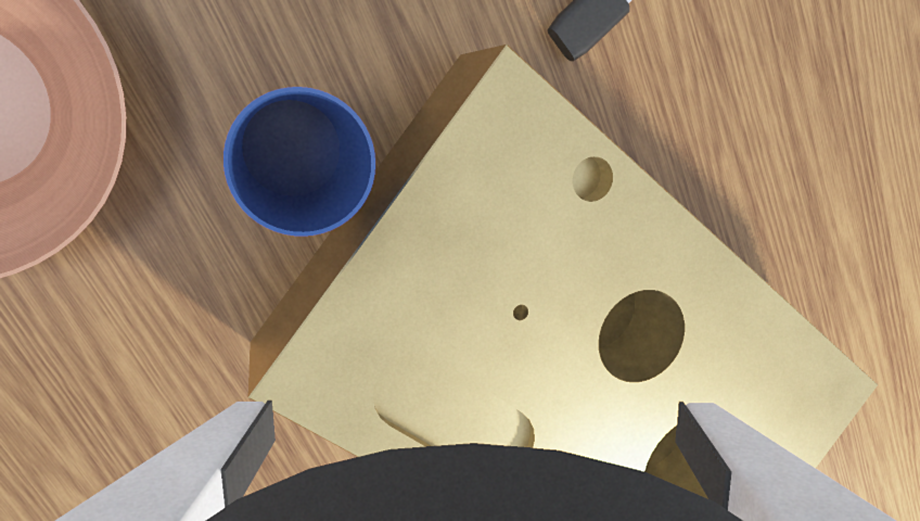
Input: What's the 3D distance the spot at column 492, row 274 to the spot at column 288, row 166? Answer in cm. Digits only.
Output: 8.3
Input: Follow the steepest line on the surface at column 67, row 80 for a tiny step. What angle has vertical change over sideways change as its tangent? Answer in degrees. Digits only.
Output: 42
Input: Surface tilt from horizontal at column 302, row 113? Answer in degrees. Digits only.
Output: 0
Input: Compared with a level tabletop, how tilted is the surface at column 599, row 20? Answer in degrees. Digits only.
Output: 0
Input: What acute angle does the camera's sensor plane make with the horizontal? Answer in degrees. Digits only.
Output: 21
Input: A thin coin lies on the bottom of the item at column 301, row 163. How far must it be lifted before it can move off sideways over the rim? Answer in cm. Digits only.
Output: 5.8
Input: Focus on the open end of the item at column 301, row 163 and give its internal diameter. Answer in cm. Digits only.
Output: 3.8
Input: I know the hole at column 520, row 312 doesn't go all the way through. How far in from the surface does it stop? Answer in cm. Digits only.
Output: 0.6
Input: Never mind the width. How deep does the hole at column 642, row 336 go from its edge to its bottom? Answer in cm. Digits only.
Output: 3.4
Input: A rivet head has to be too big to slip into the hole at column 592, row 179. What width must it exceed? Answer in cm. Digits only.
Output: 1.5
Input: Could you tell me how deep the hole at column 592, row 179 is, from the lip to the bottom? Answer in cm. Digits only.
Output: 0.9
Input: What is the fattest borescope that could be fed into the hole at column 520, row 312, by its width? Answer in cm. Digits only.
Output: 0.6
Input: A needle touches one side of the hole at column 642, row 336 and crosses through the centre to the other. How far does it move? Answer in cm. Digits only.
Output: 3.5
